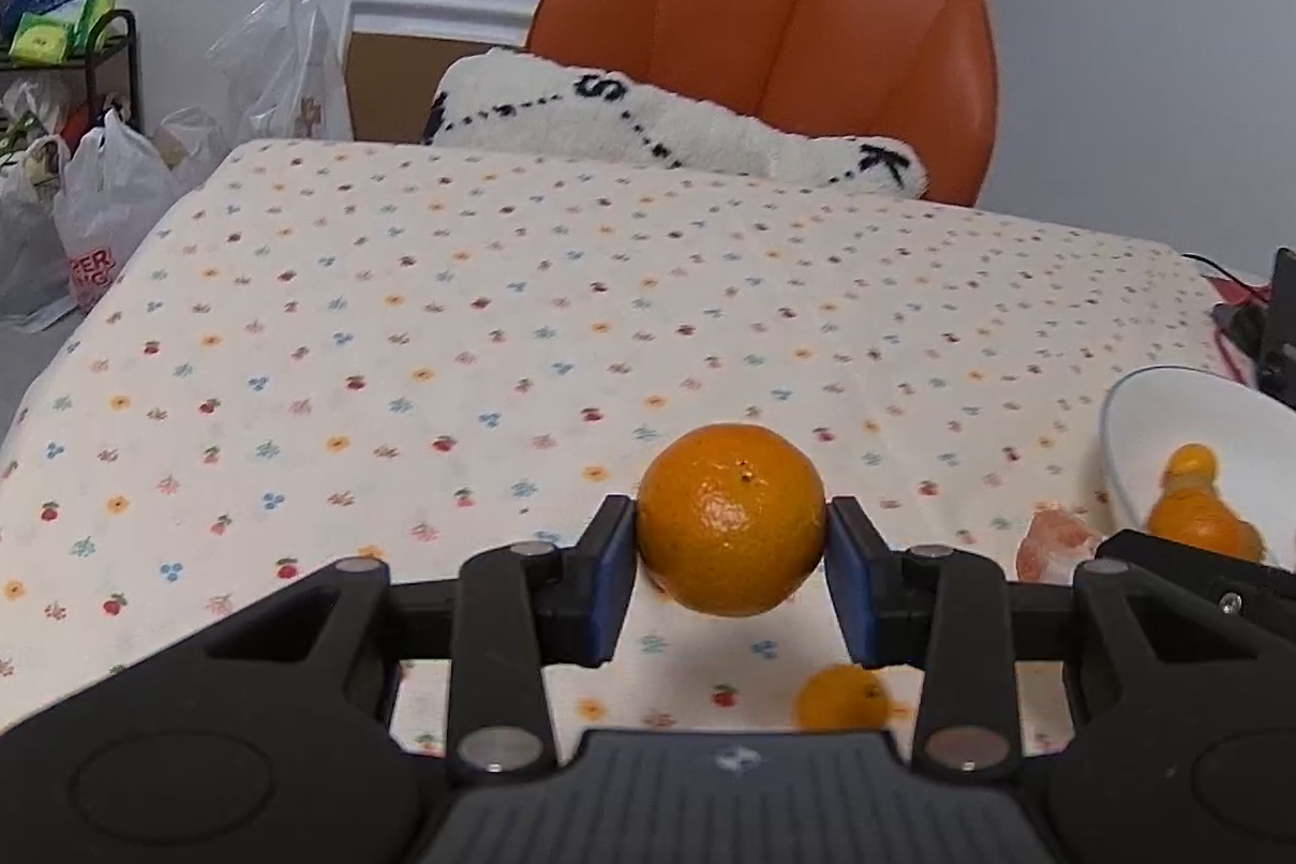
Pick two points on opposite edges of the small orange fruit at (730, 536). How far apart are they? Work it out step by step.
True span ≈ 3.6 cm
Edges: (730, 423), (730, 615)
Span in pixels = 615 - 423 = 192 px
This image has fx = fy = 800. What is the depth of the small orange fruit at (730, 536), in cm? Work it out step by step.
Depth = focal length · true span / span in pixels = 800 · 3.6 / 192 = 15.0 cm
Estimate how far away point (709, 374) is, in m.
0.324
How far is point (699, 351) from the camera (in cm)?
33.6
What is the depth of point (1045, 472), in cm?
32.3
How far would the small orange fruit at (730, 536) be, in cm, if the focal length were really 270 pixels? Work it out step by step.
Depth = focal length · true span / span in pixels = 270 · 3.6 / 192 = 5.1 cm
